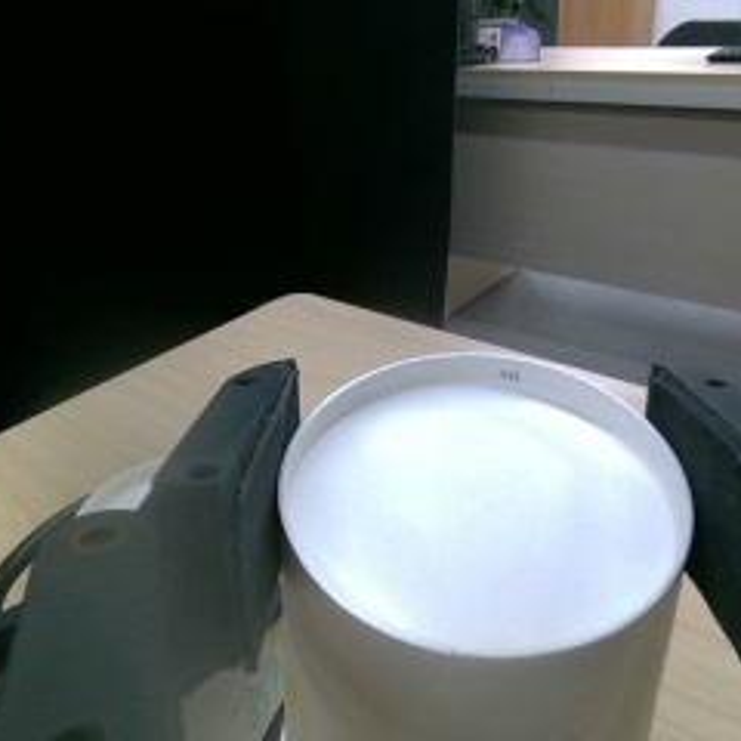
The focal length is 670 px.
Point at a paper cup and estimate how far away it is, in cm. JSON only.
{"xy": [483, 492], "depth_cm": 8.6}
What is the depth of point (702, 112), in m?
1.361
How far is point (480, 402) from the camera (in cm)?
10.2
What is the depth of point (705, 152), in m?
1.392
